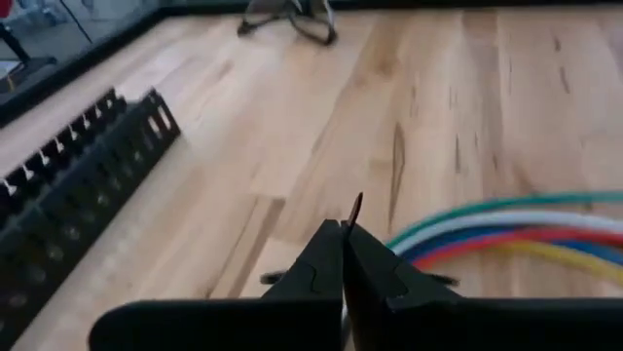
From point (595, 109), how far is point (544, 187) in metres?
0.099

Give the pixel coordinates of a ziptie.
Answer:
(354, 207)

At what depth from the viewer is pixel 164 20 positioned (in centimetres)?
52.3

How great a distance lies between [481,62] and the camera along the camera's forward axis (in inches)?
11.99

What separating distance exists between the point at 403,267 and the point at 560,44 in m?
0.358

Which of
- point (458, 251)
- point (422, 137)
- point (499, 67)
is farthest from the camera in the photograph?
point (499, 67)

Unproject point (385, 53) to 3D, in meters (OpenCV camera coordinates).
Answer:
(0.079, -0.138, 0.346)

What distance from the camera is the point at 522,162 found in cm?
21.0

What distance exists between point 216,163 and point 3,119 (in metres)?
0.282

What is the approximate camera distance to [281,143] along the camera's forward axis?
0.263 m

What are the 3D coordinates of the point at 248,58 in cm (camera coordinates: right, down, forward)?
(-8.0, -14.6, 38.4)

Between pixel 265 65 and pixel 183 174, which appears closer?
pixel 183 174

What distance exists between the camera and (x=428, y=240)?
0.180 m

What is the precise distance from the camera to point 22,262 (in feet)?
0.571

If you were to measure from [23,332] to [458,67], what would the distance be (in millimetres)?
382

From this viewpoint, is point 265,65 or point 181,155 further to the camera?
point 265,65

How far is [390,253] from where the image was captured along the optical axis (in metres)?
0.077

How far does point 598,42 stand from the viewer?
29.8 cm
